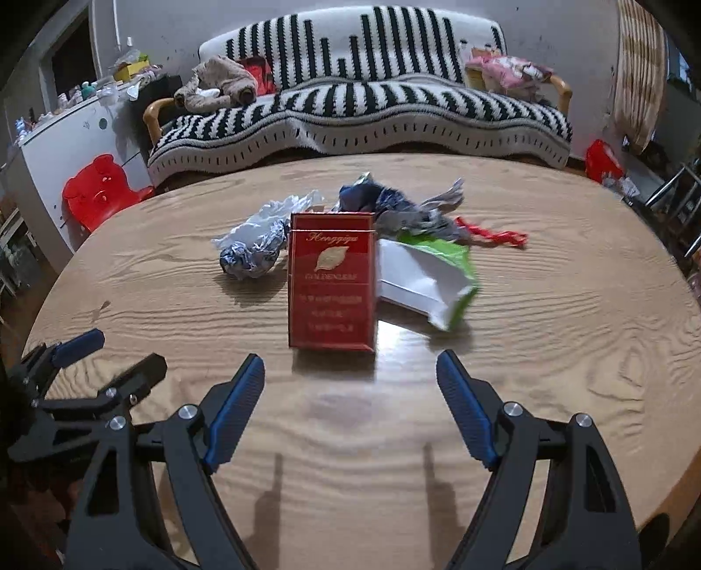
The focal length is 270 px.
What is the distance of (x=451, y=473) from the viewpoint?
0.118 m

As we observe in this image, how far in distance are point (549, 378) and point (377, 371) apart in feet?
0.416

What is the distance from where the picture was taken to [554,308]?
18.2 centimetres

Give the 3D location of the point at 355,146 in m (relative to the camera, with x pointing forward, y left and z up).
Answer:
(0.746, -0.010, 0.431)

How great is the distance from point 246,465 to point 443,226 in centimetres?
22.0

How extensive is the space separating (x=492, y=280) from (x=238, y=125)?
0.861 meters

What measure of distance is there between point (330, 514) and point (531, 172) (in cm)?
50.9

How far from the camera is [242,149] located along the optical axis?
2.405 ft

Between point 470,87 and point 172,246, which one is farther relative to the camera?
point 470,87

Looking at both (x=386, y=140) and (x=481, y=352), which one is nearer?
(x=481, y=352)

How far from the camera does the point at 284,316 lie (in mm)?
202

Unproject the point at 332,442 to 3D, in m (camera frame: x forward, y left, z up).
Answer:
(0.139, 0.012, -0.091)

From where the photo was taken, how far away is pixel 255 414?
152 millimetres

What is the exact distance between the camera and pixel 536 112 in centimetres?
63.3

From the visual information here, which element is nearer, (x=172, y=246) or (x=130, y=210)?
(x=172, y=246)

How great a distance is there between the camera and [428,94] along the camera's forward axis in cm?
67.3

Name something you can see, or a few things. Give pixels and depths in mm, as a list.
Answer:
- red cigarette pack [332,290]: 164 mm
- wooden table [570,350]: 155 mm

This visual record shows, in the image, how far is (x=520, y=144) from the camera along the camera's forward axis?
68.7cm
